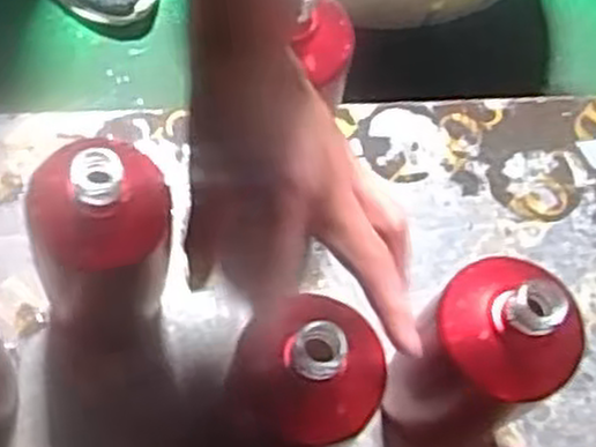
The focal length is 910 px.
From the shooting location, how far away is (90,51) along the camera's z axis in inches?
33.26

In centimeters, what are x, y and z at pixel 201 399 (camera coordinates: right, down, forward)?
(-6.9, 12.2, 62.3)

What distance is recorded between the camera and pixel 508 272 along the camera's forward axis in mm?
498

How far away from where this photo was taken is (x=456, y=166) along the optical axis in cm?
72.4

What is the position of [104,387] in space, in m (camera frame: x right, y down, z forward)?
(-0.135, 0.113, 0.612)

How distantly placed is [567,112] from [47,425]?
1.557 ft

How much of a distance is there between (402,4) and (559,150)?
17.1 cm

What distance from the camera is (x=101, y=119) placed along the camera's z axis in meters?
0.694

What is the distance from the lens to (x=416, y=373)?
567 millimetres

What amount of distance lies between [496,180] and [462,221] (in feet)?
0.152

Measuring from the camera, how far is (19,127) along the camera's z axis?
685mm

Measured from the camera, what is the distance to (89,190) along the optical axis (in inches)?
18.01

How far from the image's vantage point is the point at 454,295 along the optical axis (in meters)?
0.494

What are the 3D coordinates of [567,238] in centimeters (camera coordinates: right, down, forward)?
(20.3, 1.2, 71.0)

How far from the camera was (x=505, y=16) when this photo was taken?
1.060m
